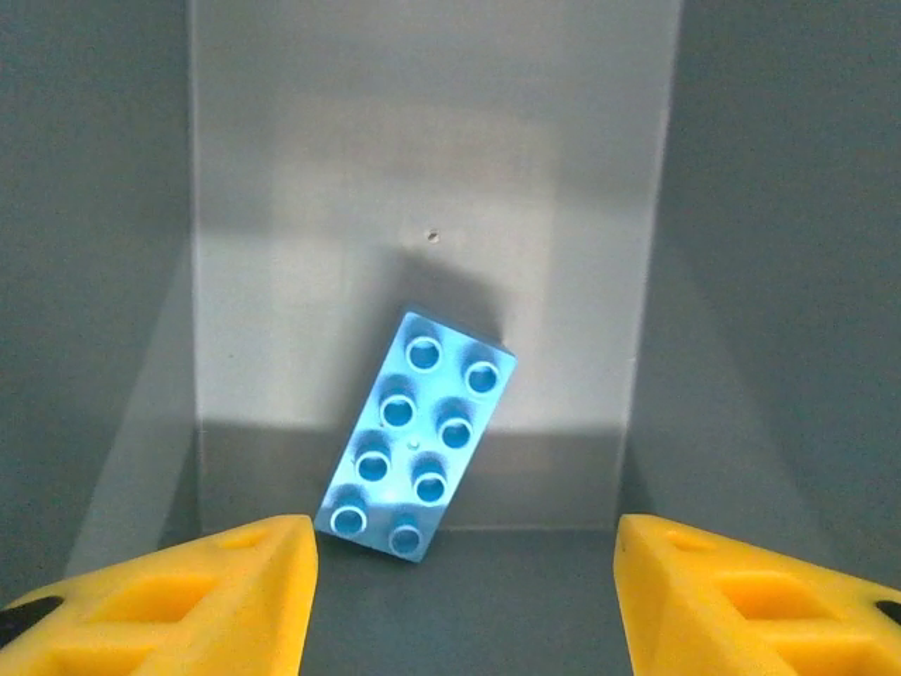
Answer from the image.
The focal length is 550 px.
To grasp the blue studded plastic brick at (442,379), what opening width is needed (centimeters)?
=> approximately 3.1 centimeters
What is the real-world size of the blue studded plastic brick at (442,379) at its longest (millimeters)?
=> approximately 64 millimeters
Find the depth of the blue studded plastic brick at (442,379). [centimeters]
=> approximately 14.3 centimeters
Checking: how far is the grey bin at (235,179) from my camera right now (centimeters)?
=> approximately 14.5 centimeters
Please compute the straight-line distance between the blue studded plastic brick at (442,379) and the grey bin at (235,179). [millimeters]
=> approximately 76 millimeters
